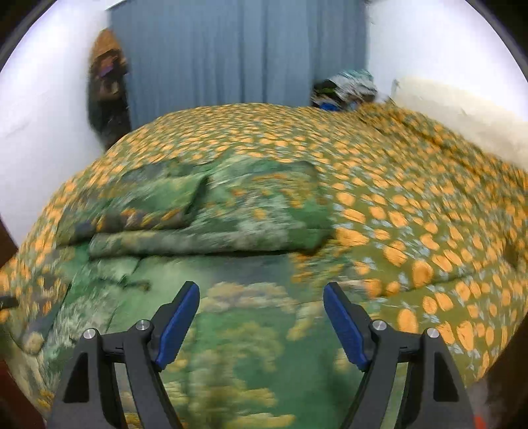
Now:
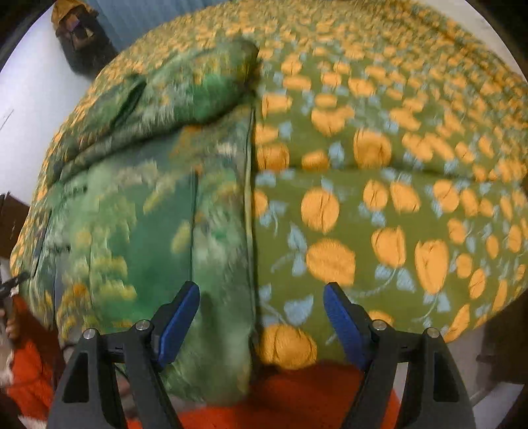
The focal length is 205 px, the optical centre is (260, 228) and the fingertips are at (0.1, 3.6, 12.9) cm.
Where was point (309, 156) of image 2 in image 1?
[390, 285]
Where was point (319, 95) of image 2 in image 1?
[376, 230]
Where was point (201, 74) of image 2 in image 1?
[294, 196]
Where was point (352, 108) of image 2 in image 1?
[401, 241]
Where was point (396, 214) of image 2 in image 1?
[442, 313]
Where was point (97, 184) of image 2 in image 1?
[176, 288]
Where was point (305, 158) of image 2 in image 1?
[388, 286]
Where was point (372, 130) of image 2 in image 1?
[418, 259]
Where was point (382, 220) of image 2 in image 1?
[437, 319]
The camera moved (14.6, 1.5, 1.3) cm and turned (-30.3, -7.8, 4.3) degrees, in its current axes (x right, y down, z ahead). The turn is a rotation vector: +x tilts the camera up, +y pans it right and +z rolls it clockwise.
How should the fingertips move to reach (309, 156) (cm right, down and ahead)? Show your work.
Same point in image 1: (390, 285)
Lens distortion: too large to triangulate
Estimated depth ~ 17.7 cm
Right of the camera ~ 4.5 cm
Down from the camera ~ -6.6 cm
From the fingertips = (right, down, depth) - fingertips = (4.5, -6.6, 17.7) - (0.1, 3.6, 12.9) = (4.4, -10.2, 4.8) cm
If I closed now, would that point be between the fingertips? no
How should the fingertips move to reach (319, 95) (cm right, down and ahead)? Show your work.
Same point in image 1: (376, 230)
Lens distortion: too large to triangulate
Estimated depth ~ 21.4 cm
Right of the camera ~ 7.6 cm
Down from the camera ~ -17.0 cm
From the fingertips = (right, down, depth) - fingertips = (7.6, -17.0, 21.4) - (0.1, 3.6, 12.9) = (7.5, -20.6, 8.5) cm
If I closed now, would that point be between the fingertips? no
